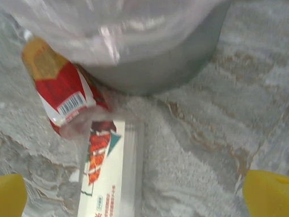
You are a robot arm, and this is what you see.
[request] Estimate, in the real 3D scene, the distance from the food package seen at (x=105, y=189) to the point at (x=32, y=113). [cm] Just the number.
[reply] 19.1
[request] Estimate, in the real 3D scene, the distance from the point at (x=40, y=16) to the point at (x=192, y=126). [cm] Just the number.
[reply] 22.2
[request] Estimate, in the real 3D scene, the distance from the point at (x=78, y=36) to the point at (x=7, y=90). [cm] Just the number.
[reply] 29.4
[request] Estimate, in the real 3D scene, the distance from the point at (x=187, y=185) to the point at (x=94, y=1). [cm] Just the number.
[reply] 22.2
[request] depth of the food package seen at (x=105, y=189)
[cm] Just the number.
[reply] 20.8
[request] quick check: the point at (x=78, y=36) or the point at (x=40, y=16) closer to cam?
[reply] point at (x=40, y=16)
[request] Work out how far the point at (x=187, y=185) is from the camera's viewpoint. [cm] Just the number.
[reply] 26.1
